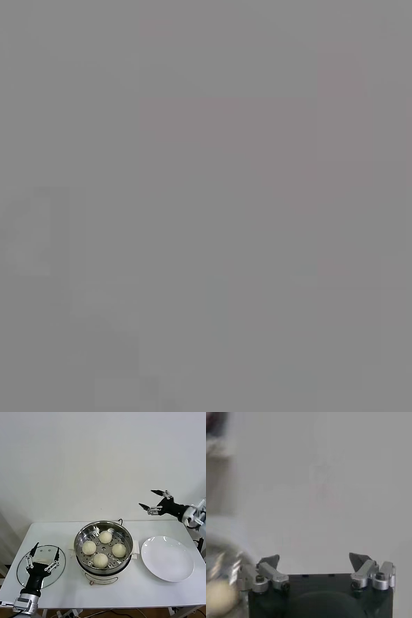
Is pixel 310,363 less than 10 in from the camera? no
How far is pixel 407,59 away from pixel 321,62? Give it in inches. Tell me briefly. Roughly 2 in in a straight line.
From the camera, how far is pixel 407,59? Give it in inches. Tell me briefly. Its depth is about 25 in.
